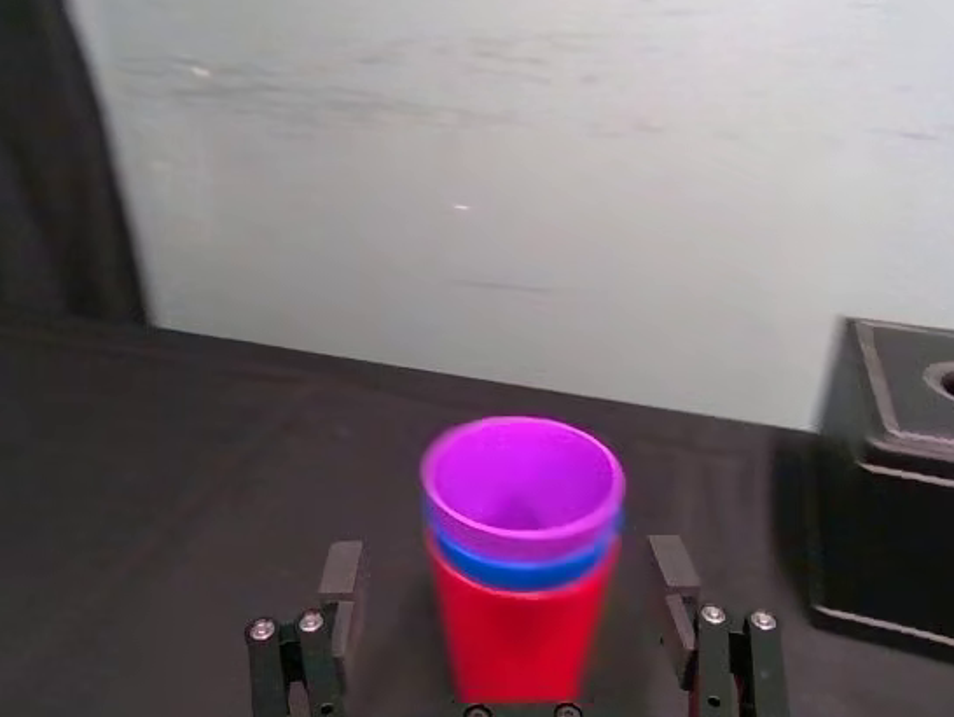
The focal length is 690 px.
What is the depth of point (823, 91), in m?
0.60
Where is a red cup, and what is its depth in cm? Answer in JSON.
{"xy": [518, 646], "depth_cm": 21.9}
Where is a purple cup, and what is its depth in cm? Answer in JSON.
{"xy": [521, 488], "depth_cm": 25.8}
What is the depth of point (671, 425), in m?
0.44
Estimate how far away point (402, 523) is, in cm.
35.9
